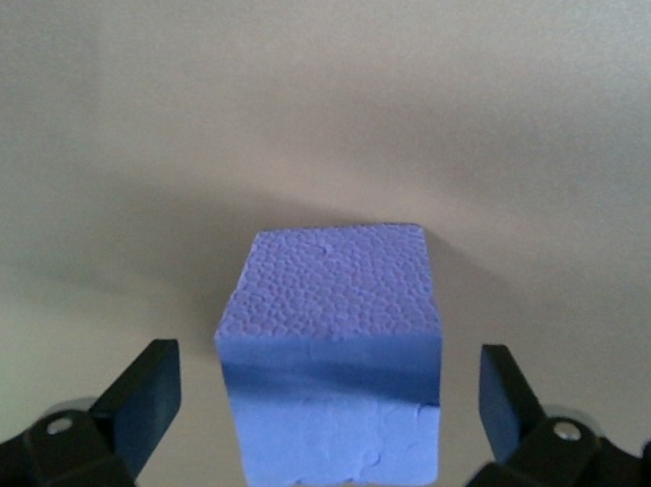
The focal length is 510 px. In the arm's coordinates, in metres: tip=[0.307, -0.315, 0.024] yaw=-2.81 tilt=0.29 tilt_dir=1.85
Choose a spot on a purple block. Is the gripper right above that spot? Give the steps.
Purple block: pixel (334, 349)
Where the gripper would land: (330, 369)
Offset right in the picture ≈ 0.003 m
Offset up in the picture ≈ 0.027 m
Picture right, in the arm's axes = (cos(yaw), sin(yaw)) = (cos(-2.81), sin(-2.81)) = (-0.946, -0.326)
Picture up, in the arm's axes = (-sin(yaw), cos(yaw)) = (0.326, -0.946)
Move = offset right × picture right + offset up × picture up = 0.003 × (-0.946, -0.326) + 0.027 × (0.326, -0.946) = (0.006, -0.027) m
New position = tip + move = (0.307, -0.315) + (0.006, -0.027) = (0.313, -0.342) m
Length of the move = √(0.006² + (-0.027)²) = 0.028 m
Lined up (within 0.02 m)? 0.028 ≥ 0.02, so no
